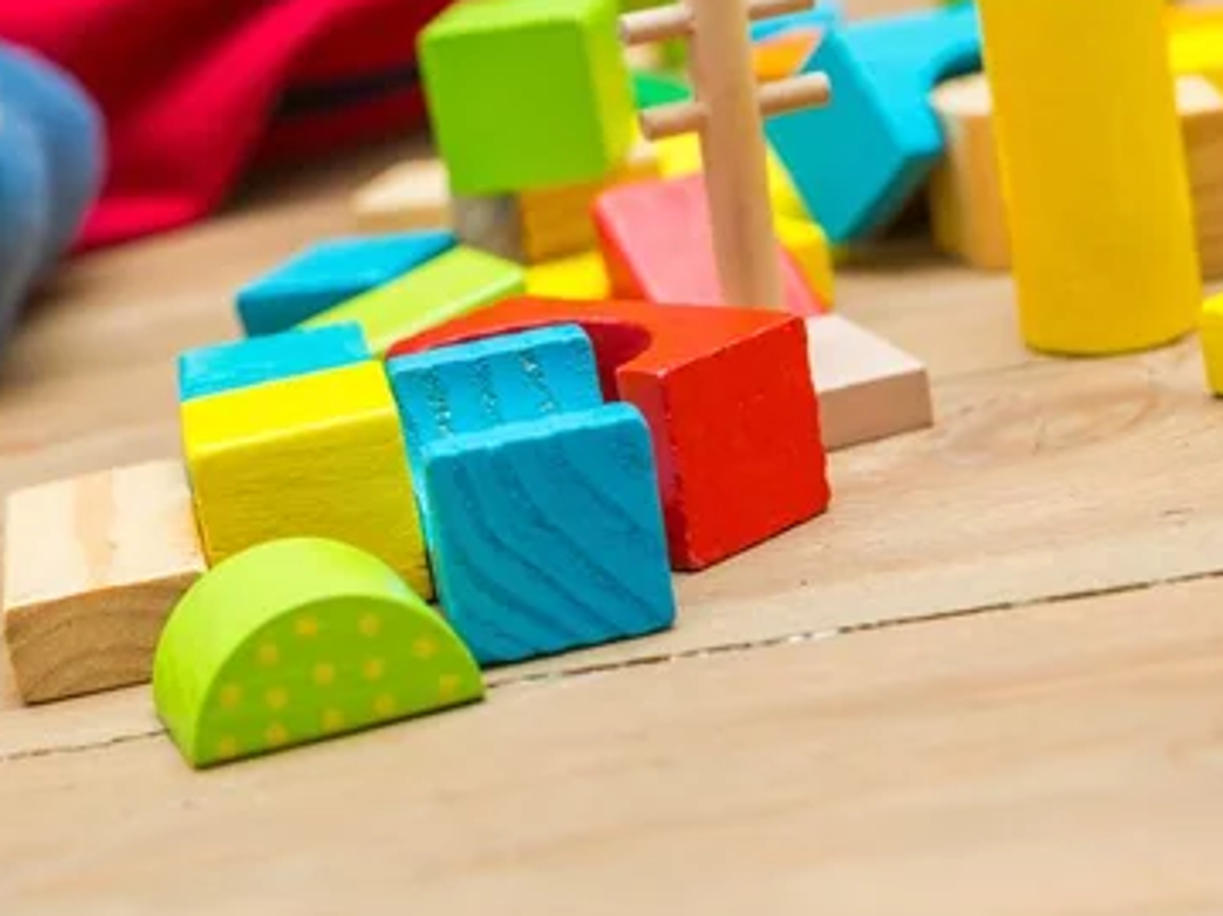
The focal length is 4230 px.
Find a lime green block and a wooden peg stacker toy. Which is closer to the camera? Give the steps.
Lime green block: pixel (301, 652), depth ≈ 55.4 cm
Wooden peg stacker toy: pixel (730, 103), depth ≈ 65.7 cm
Compare the depths: 55.4 < 65.7
Closer to the camera: lime green block
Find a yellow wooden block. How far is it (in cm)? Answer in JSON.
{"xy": [1091, 148], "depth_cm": 64.9}
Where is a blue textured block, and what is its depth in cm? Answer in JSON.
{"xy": [546, 532], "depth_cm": 57.0}
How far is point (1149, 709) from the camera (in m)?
0.534
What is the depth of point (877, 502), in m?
0.615
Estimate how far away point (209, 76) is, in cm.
87.9
